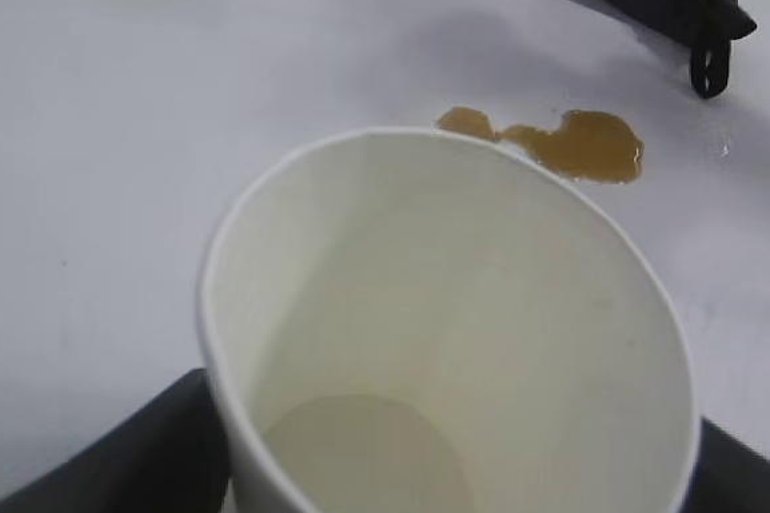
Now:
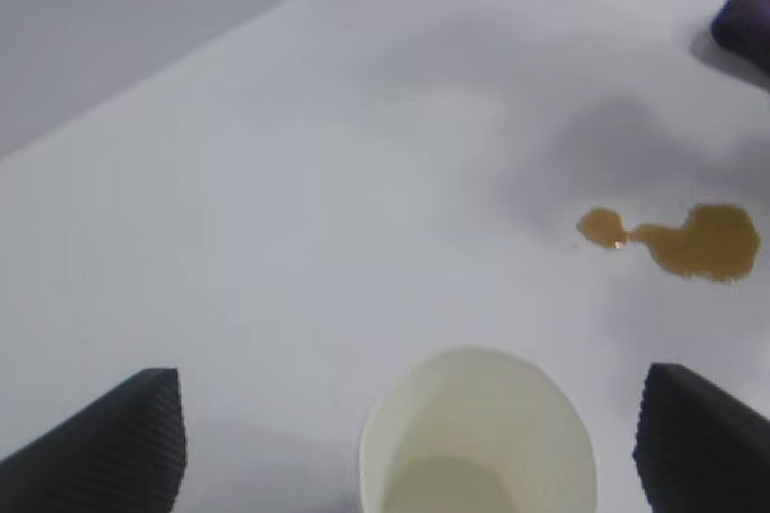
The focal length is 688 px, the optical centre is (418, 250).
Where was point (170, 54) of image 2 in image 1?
out of view
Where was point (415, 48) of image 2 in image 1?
out of view
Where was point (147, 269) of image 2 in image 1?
out of view
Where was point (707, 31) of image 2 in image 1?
out of view
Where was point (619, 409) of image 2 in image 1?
hidden
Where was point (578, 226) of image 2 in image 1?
[439, 124]
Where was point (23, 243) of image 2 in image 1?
out of view
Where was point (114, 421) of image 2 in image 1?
on the gripper
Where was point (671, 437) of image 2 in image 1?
on the gripper
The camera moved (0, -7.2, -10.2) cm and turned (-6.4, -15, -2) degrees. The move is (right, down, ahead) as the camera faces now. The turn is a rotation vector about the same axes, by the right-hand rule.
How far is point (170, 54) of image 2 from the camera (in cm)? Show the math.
Same point in image 1: out of view, so can't triangulate
Depth by eye ≈ 42.6 cm
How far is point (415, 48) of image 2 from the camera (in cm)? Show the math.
Same point in image 1: out of view, so can't triangulate
Depth by eye ≈ 46.6 cm
